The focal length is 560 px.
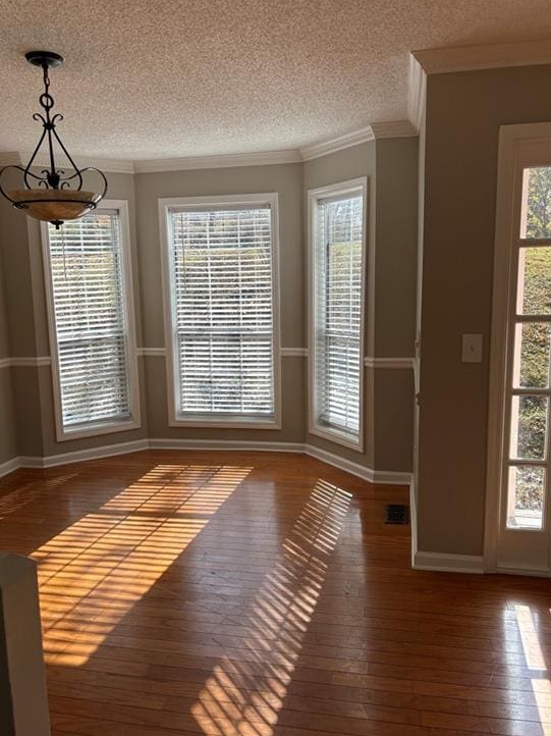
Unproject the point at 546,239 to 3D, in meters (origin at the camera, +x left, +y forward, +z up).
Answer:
(-1.31, 2.72, 0.62)

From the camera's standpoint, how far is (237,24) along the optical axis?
7.63ft

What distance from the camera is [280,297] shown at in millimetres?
4886

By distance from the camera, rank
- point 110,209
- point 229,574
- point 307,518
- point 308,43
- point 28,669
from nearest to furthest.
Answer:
point 28,669 → point 308,43 → point 229,574 → point 307,518 → point 110,209

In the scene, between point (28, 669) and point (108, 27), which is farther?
point (108, 27)

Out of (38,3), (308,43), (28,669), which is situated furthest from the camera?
(308,43)

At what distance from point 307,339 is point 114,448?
6.63 feet

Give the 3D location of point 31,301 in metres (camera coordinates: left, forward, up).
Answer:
(2.03, 4.70, 0.55)

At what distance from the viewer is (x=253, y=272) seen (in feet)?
16.2

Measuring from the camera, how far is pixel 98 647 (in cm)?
247

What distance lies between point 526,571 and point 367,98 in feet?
9.18

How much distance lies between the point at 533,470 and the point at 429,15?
2.16 m

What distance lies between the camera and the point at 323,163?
4500 millimetres

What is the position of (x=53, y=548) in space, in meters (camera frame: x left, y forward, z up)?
(1.34, 3.40, -1.09)

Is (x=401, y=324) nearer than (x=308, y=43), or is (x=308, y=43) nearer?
(x=308, y=43)

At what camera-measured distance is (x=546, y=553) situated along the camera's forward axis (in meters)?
2.93

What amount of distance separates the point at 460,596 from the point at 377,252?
238 cm

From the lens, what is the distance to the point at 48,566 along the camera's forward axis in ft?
10.5

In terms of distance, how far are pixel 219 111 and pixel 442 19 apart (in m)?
1.59

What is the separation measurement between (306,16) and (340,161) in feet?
6.88

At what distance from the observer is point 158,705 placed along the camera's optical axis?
212 centimetres

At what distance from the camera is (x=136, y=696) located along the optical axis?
217cm

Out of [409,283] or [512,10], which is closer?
[512,10]
